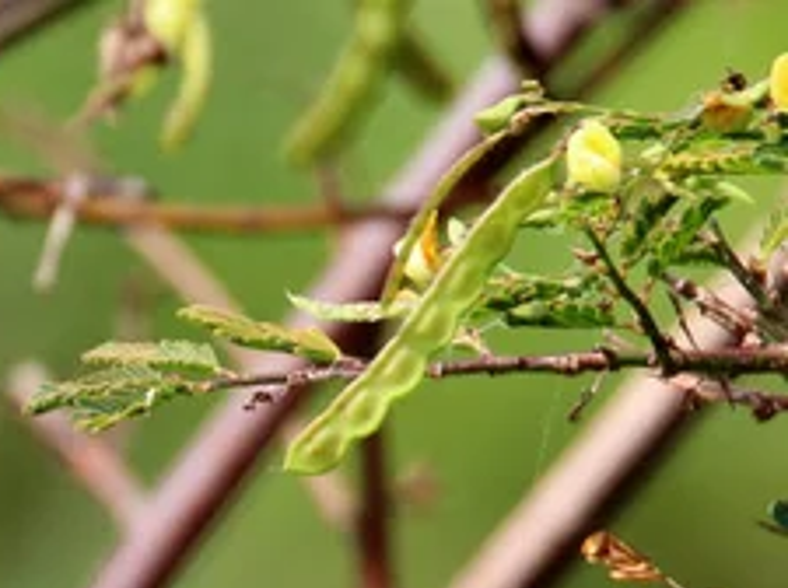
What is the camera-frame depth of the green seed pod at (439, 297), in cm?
346.5
